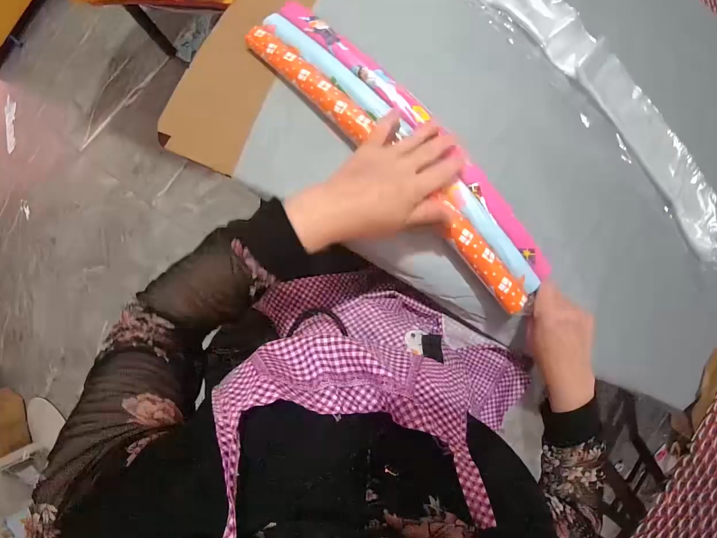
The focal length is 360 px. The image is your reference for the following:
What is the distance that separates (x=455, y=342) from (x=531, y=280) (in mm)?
139

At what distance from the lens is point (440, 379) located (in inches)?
12.13

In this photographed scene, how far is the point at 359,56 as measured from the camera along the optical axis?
0.369 meters

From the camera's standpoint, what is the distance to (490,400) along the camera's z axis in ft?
1.409

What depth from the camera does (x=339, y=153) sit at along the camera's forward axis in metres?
0.384

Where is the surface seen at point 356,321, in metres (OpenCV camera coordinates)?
(-0.002, 0.060, 0.403)

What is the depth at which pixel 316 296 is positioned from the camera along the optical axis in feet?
1.477

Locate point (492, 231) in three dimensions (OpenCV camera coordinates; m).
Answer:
(0.142, -0.039, 0.355)

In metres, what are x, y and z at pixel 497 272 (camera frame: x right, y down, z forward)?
(0.144, 0.004, 0.347)

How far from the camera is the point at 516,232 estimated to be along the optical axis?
14.37 inches

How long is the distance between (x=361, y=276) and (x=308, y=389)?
25.5cm

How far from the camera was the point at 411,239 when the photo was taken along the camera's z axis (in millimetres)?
394

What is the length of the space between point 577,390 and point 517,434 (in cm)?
62.6

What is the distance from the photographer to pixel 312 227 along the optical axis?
0.301 meters

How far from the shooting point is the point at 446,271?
39.9cm
